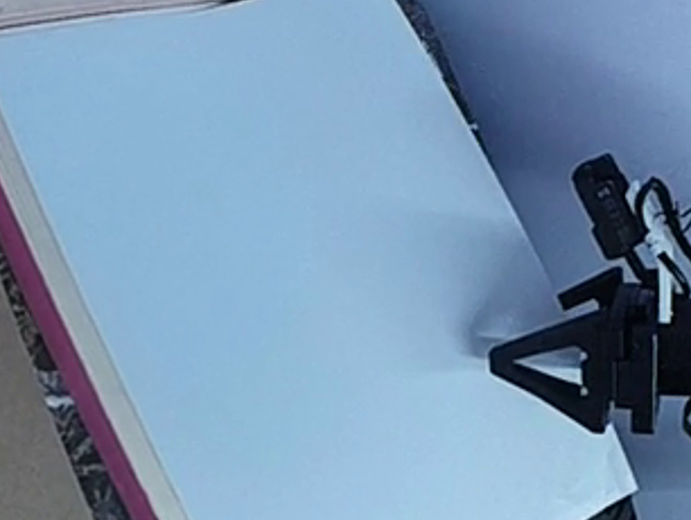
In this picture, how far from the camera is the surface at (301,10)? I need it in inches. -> About 19 in from the camera.
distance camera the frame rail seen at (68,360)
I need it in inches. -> 12 in or so.
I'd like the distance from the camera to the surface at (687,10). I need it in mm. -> The camera is 652 mm from the surface at (687,10).
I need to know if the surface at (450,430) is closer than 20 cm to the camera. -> No
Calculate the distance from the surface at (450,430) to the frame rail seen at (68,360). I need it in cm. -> ~24 cm
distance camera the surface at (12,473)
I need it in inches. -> 11 in.
